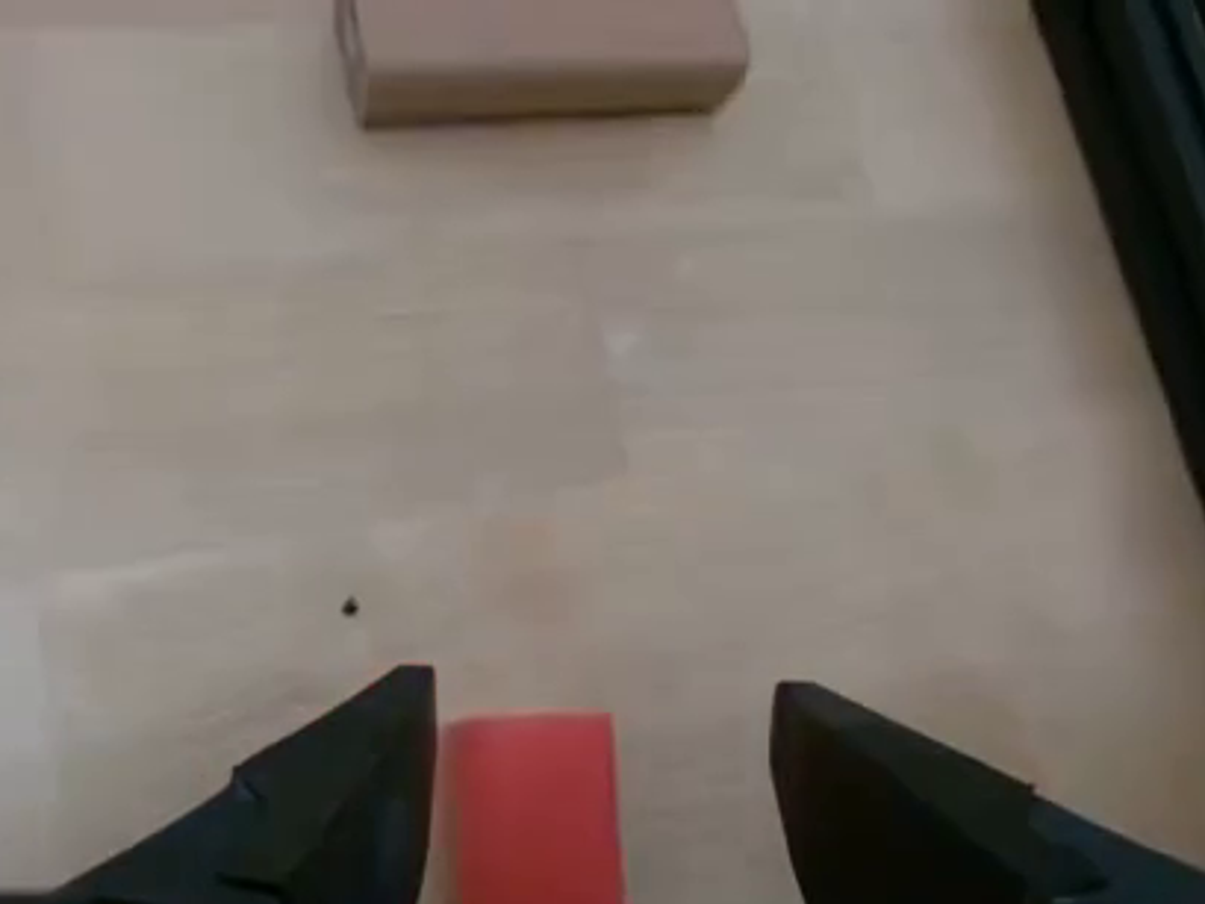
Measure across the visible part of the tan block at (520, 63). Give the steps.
Actual span ≈ 8.0 cm
Opposite edges: (343, 63), (746, 63)
Span in the image = 746 - 343 = 403 px
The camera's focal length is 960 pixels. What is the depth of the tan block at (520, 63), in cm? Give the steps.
Depth = focal length × actual span / span in the image = 960 × 8.0 / 403 = 19.1 cm
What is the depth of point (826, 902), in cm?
9.2
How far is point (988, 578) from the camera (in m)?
0.190
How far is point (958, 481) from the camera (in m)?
0.193
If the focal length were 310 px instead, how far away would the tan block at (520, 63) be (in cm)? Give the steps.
Depth = focal length × actual span / span in the image = 310 × 8.0 / 403 = 6.2 cm
